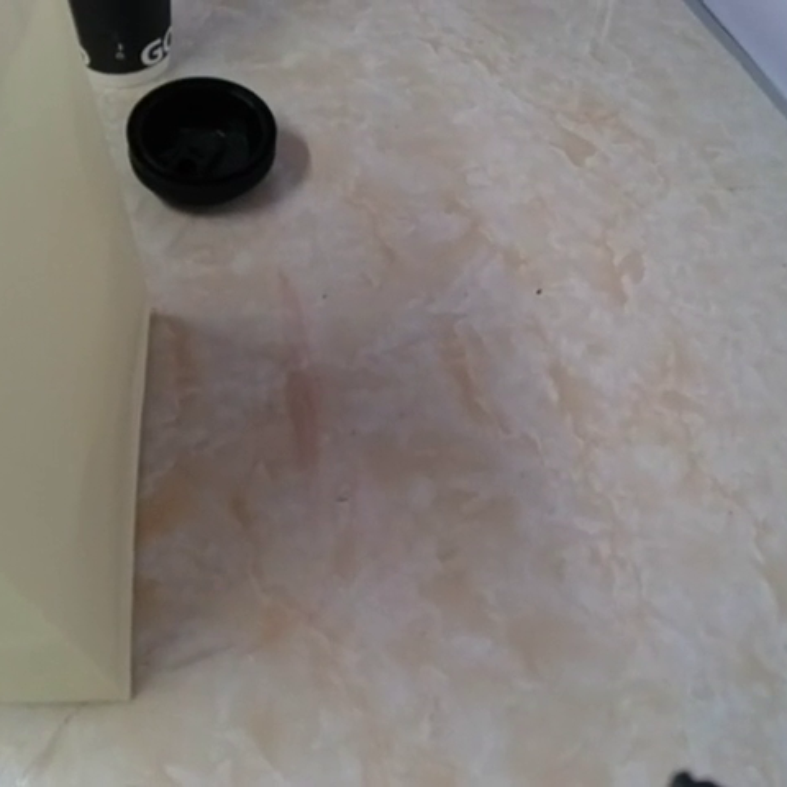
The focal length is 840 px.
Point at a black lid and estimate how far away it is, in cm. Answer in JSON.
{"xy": [202, 131], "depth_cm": 50.3}
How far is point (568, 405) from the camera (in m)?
0.428
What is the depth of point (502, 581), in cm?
37.0
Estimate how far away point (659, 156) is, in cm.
55.3
